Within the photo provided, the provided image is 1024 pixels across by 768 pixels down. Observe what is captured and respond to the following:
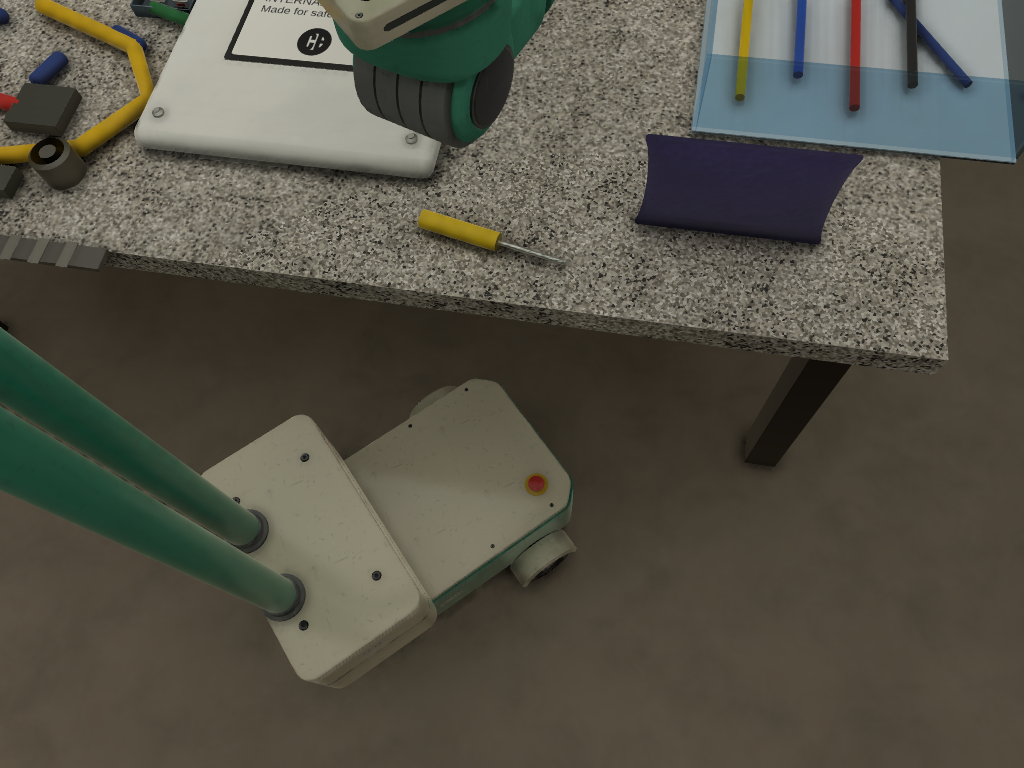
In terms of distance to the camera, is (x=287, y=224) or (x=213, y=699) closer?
(x=287, y=224)

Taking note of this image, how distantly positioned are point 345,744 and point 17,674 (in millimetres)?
756

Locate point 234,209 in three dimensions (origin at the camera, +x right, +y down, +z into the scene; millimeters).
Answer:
(-453, -285, 1293)

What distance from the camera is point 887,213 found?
1.214 meters

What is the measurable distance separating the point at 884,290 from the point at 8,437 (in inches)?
43.30

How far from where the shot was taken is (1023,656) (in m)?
1.633

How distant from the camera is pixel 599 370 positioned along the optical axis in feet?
6.431

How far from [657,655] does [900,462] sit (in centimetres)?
71.8

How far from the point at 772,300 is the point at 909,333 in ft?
0.635

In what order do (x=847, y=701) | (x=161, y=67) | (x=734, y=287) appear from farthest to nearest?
1. (x=847, y=701)
2. (x=161, y=67)
3. (x=734, y=287)

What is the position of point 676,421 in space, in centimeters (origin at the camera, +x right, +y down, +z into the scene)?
(39.3, 9.0, 189.2)

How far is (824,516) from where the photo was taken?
1.777 metres

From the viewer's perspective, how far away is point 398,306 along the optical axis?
6.796 ft

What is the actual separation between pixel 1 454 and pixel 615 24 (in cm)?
120.0

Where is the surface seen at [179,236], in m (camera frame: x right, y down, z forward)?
(-0.536, -0.238, 1.278)

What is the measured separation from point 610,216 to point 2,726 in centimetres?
165.9

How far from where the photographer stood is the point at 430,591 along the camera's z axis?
154.4 centimetres

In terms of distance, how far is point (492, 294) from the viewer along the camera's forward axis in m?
1.197

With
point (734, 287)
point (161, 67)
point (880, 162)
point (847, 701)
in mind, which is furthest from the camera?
point (847, 701)

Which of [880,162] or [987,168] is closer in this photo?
[880,162]

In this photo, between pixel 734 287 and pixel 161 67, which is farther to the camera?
pixel 161 67

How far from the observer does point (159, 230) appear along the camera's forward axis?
128.5 cm

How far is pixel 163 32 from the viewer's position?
147.5 cm
